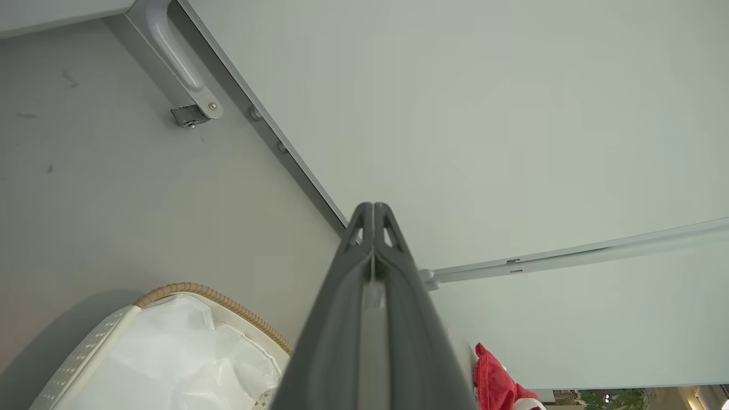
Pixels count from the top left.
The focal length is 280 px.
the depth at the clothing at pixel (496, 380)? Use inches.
21.3
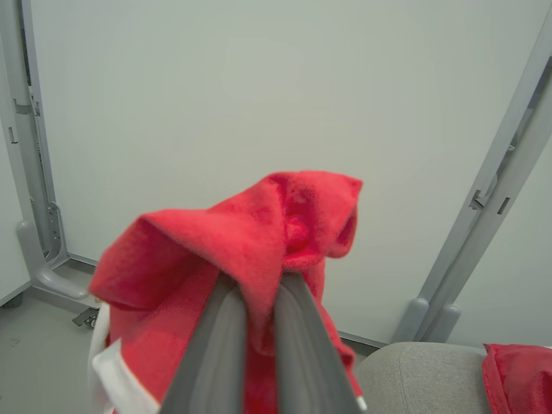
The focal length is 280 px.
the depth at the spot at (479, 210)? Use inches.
22.4
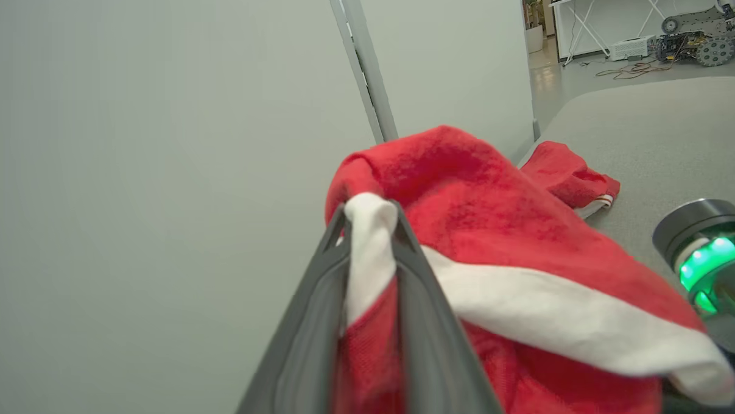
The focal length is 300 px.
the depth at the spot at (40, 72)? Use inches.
11.6
